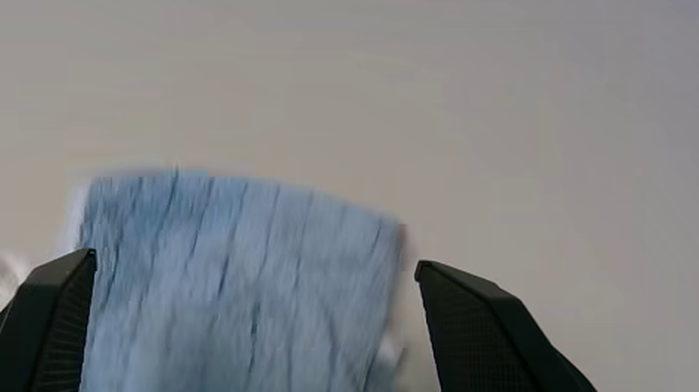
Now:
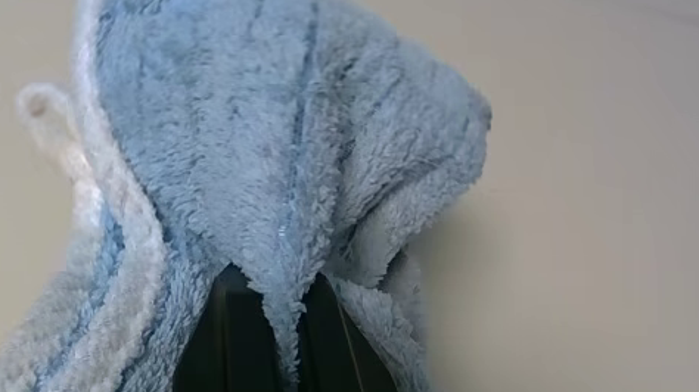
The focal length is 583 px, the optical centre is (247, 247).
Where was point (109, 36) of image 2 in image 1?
moved
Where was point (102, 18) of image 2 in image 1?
moved
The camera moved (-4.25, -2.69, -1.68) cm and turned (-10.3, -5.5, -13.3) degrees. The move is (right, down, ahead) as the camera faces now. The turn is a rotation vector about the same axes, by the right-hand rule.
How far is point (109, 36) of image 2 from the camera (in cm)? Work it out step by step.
Match in image 1: it moved, so can't triangulate
Depth by eye ≈ 13.4 cm
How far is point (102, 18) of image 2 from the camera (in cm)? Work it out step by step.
Match in image 1: it moved, so can't triangulate
Depth by eye ≈ 13.4 cm
